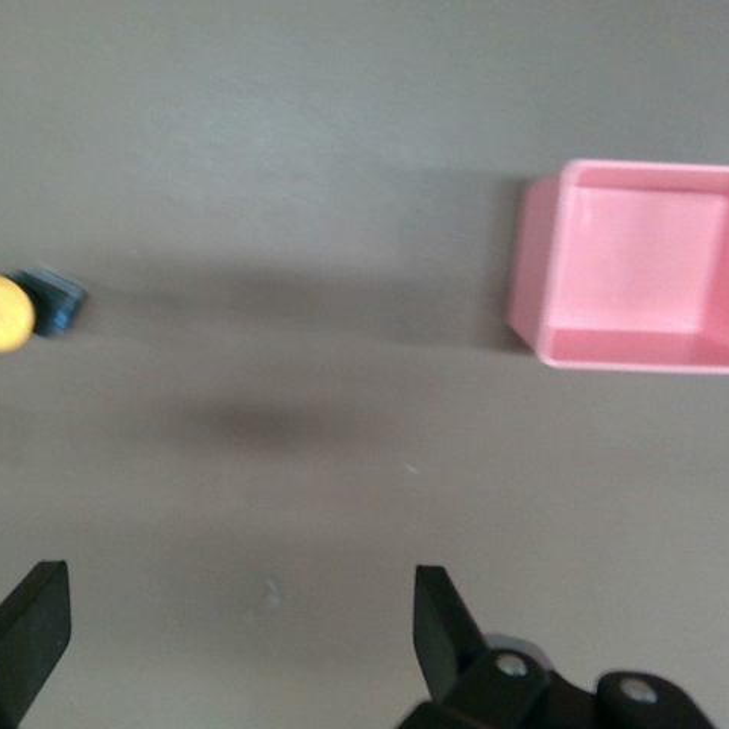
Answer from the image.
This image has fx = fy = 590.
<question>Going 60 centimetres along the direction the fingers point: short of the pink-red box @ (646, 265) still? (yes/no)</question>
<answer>no</answer>
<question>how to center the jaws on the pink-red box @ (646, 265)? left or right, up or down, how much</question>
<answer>right 25 centimetres, up 10 centimetres</answer>
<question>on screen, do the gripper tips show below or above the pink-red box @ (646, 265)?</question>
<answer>below</answer>
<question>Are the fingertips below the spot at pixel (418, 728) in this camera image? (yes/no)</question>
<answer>no</answer>
